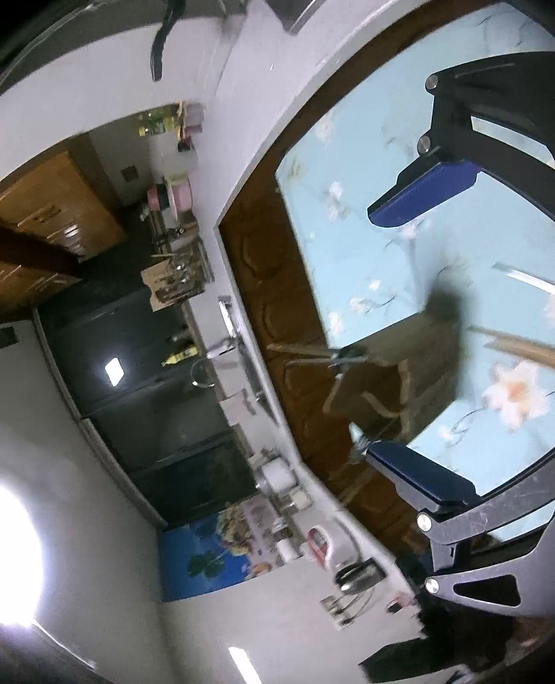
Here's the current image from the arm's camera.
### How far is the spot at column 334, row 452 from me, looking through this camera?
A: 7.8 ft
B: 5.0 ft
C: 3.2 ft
B

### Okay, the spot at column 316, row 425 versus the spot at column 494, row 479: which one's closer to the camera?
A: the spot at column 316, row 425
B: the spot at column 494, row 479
B

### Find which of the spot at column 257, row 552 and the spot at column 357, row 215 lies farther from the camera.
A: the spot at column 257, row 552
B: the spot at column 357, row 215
A

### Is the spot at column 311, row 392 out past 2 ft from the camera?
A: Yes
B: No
A

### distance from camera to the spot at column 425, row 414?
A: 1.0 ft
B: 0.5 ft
A

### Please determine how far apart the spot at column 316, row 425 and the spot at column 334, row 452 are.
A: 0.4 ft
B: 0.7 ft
B

